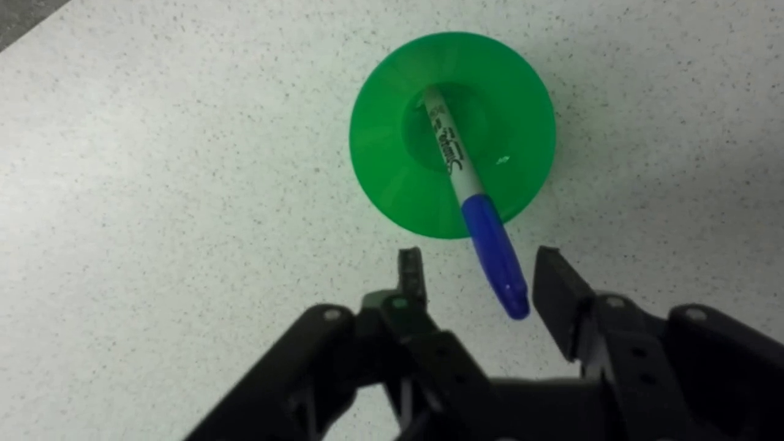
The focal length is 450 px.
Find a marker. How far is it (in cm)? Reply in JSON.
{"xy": [497, 255], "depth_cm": 15.0}
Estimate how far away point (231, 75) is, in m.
0.251
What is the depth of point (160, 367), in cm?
31.0
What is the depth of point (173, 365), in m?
0.308
